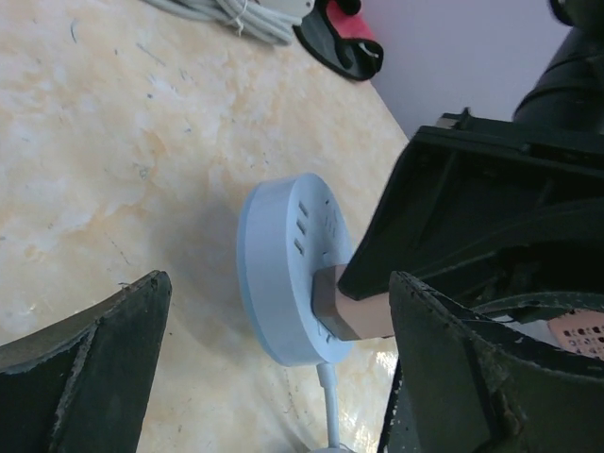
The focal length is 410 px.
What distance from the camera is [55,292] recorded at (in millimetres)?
183

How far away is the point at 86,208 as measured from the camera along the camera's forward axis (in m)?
0.210

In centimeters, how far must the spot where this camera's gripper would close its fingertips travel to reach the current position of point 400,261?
6.2

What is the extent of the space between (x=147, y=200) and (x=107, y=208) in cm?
2.7

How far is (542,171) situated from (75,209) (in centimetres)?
21.6

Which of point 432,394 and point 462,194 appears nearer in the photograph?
point 432,394

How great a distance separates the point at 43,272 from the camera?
18.3 cm

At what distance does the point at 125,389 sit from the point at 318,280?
118mm

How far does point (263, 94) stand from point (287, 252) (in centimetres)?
23.8

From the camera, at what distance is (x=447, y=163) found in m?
0.184

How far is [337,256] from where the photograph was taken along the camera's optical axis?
0.238m

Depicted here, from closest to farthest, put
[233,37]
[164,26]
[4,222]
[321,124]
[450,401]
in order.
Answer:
[450,401]
[4,222]
[164,26]
[233,37]
[321,124]

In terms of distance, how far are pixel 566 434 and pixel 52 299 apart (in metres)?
0.195

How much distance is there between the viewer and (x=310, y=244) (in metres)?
0.212

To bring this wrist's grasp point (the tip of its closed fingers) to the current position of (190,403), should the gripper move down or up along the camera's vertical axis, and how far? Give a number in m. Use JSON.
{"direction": "down", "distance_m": 0.075}

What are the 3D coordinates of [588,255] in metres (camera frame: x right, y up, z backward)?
(0.129, -0.013, -0.190)

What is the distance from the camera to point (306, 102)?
1.447 ft

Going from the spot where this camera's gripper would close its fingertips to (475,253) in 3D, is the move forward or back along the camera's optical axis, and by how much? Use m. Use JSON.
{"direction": "forward", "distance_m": 0.022}

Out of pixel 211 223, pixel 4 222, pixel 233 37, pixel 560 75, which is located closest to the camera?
pixel 4 222

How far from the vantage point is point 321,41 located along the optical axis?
52.4 cm

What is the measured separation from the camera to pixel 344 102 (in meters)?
0.521

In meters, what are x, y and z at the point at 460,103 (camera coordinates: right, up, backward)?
(0.257, 0.201, -0.680)

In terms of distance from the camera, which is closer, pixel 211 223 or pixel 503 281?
pixel 503 281

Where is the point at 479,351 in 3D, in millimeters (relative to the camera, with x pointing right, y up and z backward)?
(36, -25, -84)

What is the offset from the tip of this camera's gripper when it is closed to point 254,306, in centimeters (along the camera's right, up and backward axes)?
(-1.4, -1.9, -4.5)

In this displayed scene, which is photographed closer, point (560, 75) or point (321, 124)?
point (560, 75)

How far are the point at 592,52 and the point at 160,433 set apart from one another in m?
0.279
